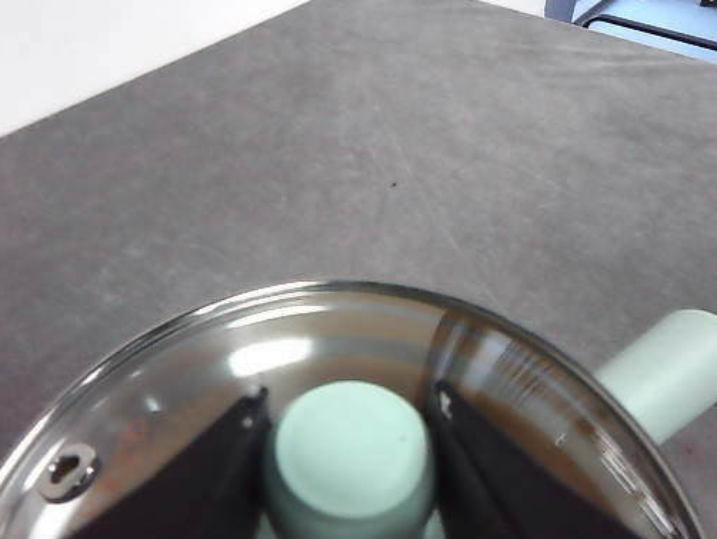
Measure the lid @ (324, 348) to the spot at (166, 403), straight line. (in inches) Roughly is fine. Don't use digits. Two inches
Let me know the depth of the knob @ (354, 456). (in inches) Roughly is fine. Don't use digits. Four inches
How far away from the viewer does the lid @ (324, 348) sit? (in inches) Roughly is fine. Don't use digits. Seven inches
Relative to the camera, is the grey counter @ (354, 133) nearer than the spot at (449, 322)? No
